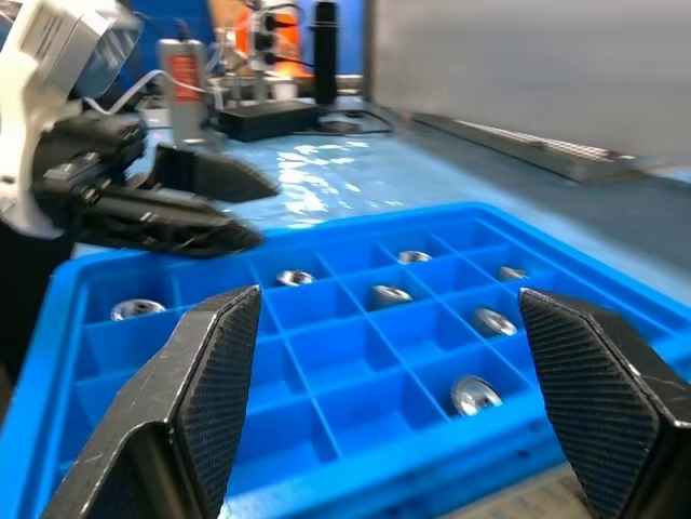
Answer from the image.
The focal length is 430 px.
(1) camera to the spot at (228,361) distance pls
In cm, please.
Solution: 7.9
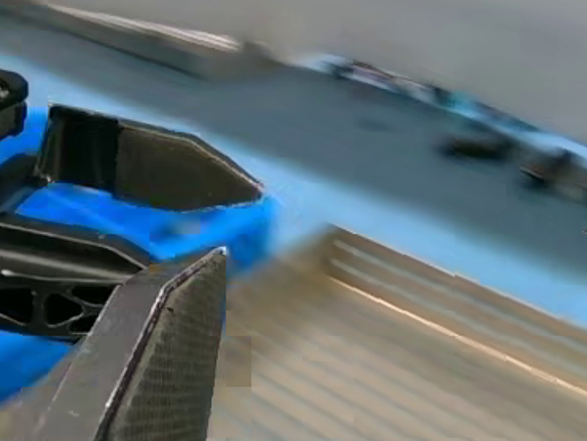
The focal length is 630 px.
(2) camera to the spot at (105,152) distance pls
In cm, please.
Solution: 20.9
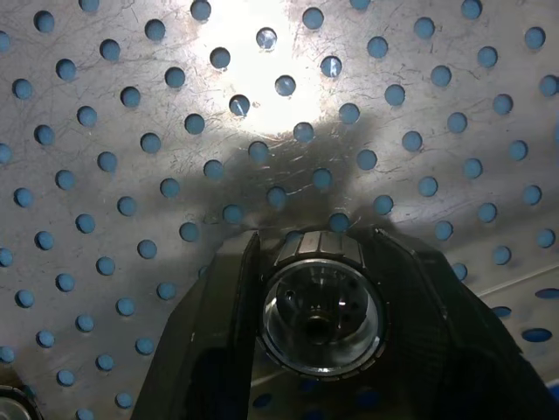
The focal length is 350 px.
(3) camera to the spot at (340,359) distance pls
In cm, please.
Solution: 8.7
